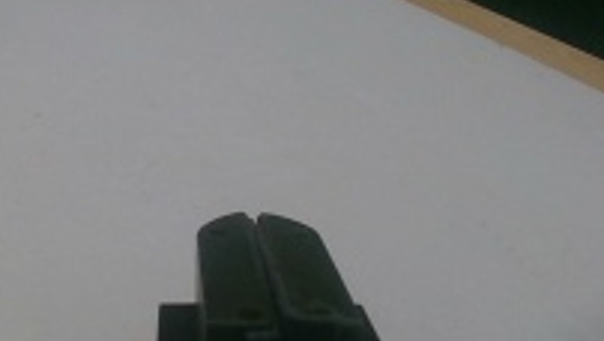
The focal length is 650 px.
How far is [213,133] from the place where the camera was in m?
0.273

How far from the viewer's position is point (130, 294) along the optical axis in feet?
0.622

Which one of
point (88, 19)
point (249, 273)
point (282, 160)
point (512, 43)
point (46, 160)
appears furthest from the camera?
point (512, 43)

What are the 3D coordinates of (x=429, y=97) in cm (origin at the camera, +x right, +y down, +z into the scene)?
(6.0, -3.5, 34.1)

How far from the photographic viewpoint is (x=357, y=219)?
247 mm

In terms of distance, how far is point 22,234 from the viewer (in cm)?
19.9

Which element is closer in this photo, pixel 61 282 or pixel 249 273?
pixel 249 273

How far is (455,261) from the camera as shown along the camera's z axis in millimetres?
239

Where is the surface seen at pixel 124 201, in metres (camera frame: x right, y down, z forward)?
(-0.063, 0.011, 0.224)

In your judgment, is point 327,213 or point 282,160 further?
point 282,160

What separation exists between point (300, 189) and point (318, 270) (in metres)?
0.168

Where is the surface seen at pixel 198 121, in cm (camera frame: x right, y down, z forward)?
(-4.4, -2.1, 27.7)

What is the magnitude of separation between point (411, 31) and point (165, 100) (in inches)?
6.96

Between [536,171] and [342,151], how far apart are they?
3.39 inches

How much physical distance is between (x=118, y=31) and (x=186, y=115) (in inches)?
3.22

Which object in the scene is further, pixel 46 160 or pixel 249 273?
pixel 46 160

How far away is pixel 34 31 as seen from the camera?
0.313 m

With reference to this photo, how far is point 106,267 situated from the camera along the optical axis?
19.6 cm

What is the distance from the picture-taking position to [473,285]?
23.1cm

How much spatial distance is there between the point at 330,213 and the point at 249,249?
0.153 m

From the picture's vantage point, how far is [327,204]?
9.81 inches

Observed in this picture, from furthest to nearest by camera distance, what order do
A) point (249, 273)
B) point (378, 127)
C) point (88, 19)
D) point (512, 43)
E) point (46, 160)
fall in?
point (512, 43), point (88, 19), point (378, 127), point (46, 160), point (249, 273)

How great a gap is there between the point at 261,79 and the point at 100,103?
82 millimetres
